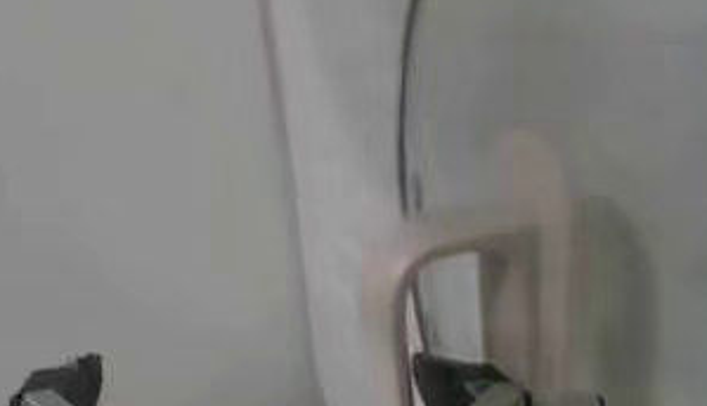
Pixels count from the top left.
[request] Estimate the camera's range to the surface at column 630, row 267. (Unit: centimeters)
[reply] 20.9 cm
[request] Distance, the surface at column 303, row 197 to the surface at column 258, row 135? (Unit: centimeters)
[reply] 5.9 cm
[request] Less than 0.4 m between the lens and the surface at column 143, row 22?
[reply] nope
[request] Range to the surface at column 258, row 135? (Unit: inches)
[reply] 22.2 in
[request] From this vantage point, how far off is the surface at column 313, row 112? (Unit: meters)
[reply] 0.482 m
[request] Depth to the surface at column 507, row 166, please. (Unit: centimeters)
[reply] 25.9 cm
